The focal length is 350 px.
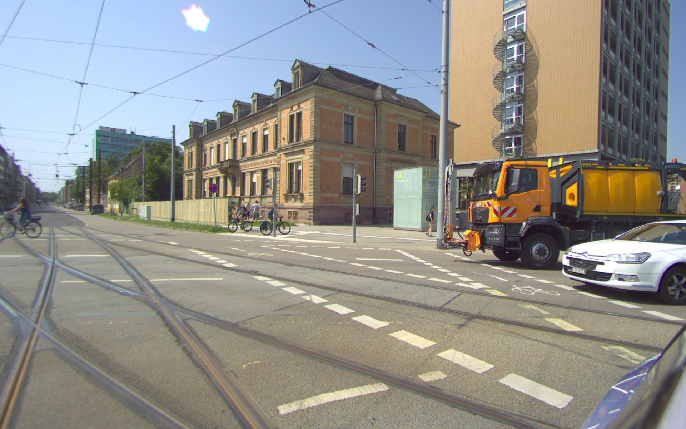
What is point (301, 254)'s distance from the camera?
11.2 metres

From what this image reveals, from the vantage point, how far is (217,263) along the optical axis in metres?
9.13

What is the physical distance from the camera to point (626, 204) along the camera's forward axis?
9964 mm

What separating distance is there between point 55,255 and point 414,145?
30.2 m

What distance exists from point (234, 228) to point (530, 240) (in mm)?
17918

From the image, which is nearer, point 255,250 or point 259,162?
point 255,250

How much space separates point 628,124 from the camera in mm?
45165

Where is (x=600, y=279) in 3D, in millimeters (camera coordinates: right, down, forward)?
(4743, 1190, 6410)

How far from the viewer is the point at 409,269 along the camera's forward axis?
29.1ft

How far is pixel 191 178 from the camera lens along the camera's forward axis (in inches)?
2069

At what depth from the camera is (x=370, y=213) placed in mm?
32342

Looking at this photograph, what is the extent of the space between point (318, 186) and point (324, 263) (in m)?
19.4

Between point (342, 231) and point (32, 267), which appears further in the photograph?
point (342, 231)

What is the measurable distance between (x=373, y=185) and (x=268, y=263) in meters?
24.1

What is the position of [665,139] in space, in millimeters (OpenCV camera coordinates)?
(55494, -11539, 60131)

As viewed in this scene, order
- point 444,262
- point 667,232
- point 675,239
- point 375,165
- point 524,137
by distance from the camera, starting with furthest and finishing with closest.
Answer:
point 524,137, point 375,165, point 444,262, point 667,232, point 675,239

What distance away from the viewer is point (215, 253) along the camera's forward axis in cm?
1097

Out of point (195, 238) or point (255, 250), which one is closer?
point (255, 250)

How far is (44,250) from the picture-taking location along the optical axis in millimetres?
11257

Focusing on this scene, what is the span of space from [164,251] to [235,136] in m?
33.2

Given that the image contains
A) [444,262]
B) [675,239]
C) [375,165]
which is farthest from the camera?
[375,165]

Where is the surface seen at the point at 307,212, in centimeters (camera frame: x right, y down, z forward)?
(-252, 13, 2898)

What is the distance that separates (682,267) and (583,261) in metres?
1.41
